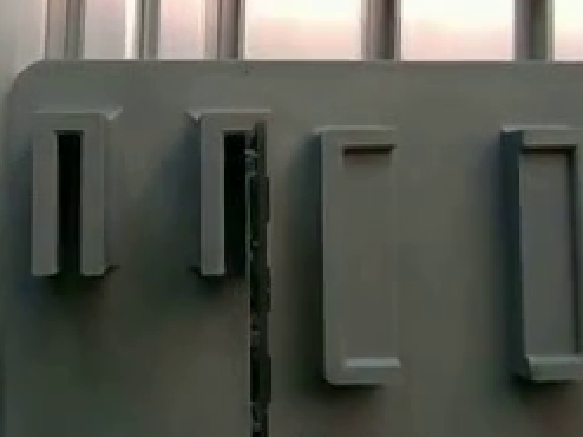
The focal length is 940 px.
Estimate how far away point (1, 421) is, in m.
0.221
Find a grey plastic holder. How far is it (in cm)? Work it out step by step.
Pixel: (553, 204)
Edge pixels: (549, 129), (558, 382)
Size in the image = √((558 - 549)² + (382 - 129)²) = 253 px
True size ≈ 5.8 cm
Depth = focal length × true size / size in the image = 940 × 5.8 / 253 = 21.5 cm
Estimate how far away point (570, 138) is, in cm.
21.8
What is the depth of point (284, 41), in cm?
23.4
